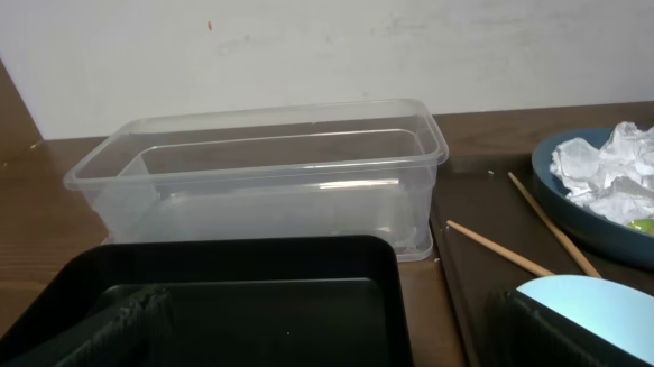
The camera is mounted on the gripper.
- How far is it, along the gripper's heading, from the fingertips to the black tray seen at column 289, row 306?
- 0.146 metres
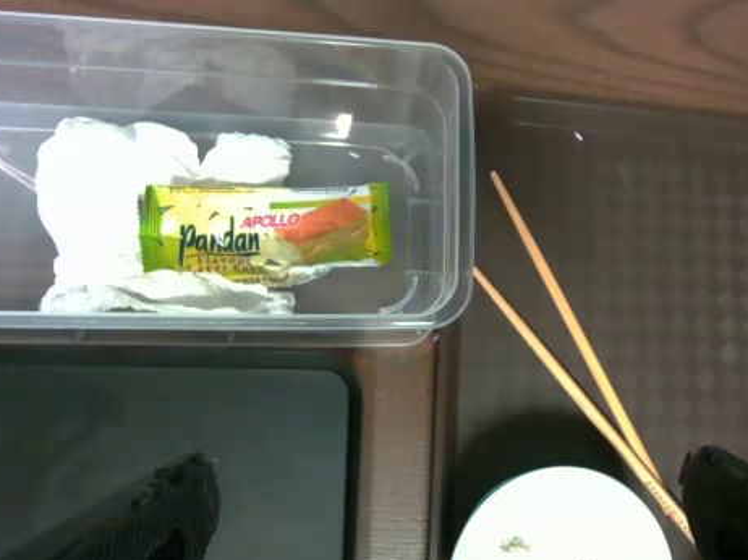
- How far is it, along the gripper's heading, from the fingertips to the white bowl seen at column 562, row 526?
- 0.142 metres
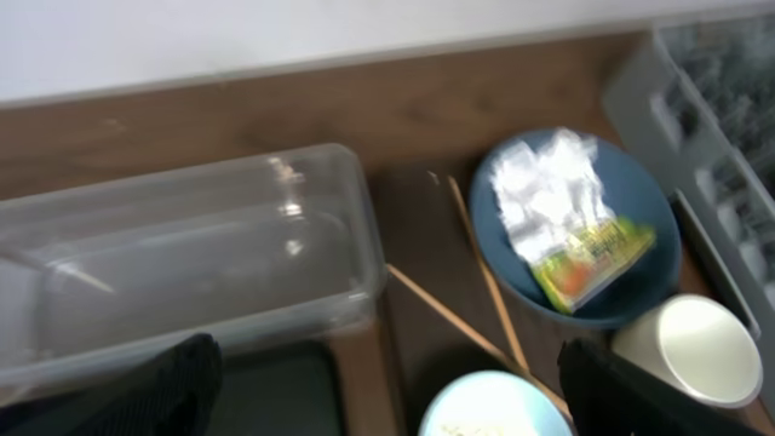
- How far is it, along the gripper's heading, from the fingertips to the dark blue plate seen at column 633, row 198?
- 0.306 metres
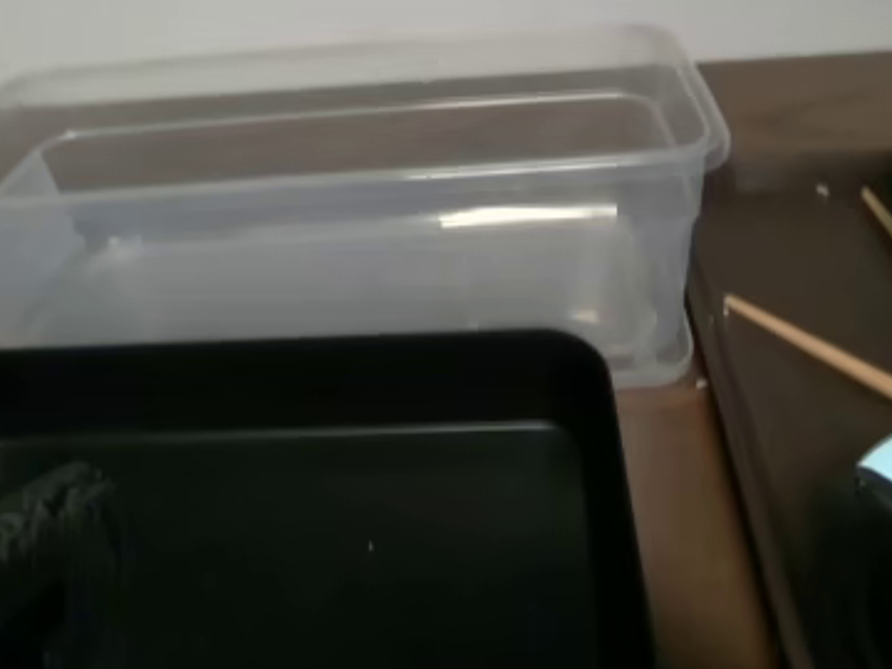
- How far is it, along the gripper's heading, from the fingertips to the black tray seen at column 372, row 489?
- 0.148 metres
